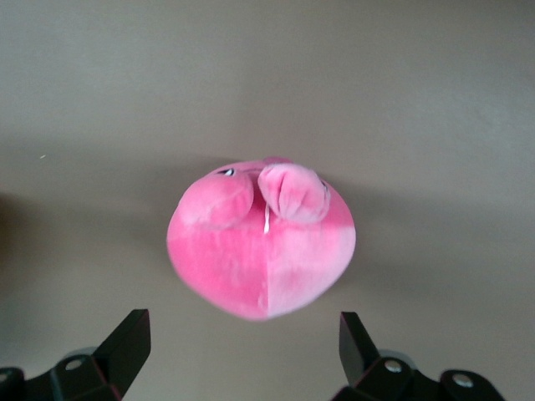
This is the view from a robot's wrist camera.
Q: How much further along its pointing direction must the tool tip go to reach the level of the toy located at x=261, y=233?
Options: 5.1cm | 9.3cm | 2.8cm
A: 9.3cm
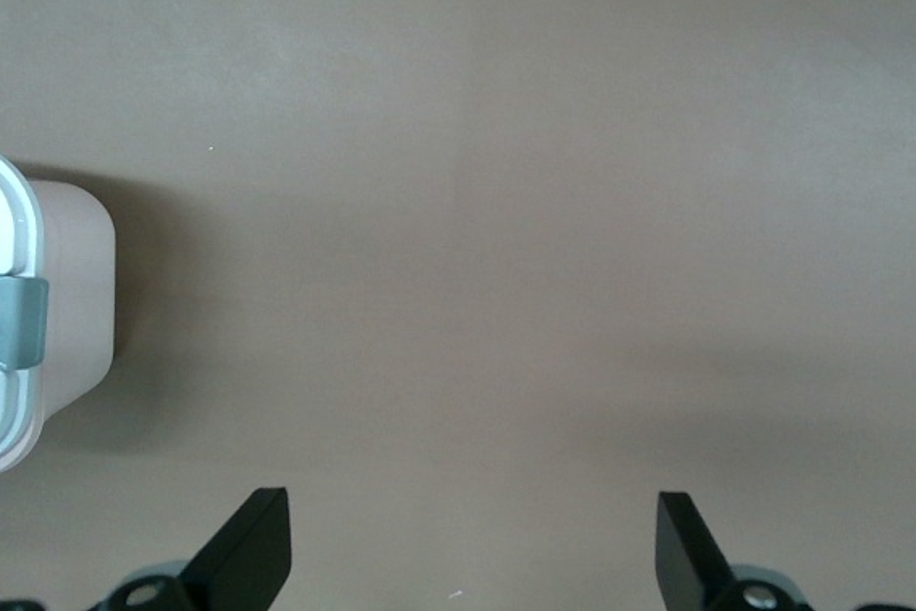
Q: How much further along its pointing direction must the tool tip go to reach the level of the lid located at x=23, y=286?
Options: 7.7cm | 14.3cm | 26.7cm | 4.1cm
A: 26.7cm
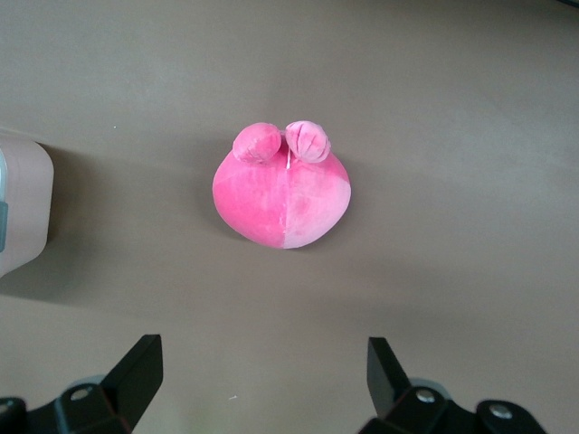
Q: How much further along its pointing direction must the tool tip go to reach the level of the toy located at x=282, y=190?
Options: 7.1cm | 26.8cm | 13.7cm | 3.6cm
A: 26.8cm
